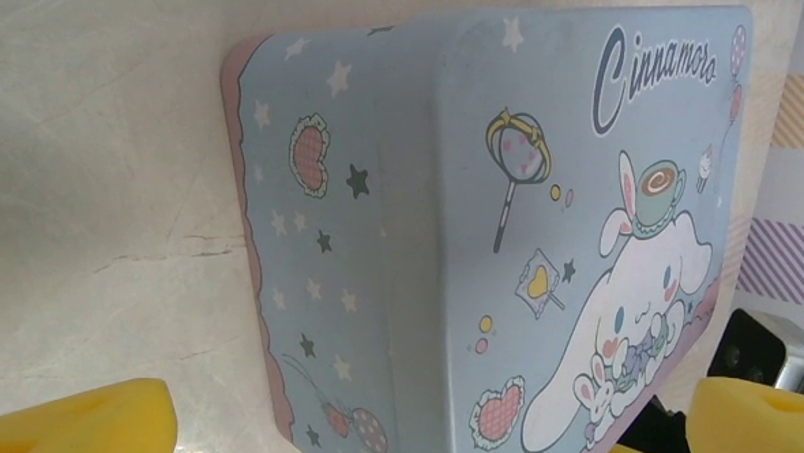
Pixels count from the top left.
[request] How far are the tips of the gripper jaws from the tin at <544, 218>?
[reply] Looks like 4.3cm.
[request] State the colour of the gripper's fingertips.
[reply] Yellow
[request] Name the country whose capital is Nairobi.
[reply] Kenya
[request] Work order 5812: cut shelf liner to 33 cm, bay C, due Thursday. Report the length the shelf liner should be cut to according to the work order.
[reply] The shelf liner should be cut to 33 cm.
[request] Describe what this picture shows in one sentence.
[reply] A pale blue box printed with a white cartoon character, stars and hearts sits on a light, marble-like surface, with yellow gripper fingertips at the bottom edges.
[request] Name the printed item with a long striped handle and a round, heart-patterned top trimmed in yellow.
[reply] It looks like a cartoon wand or lollipop.
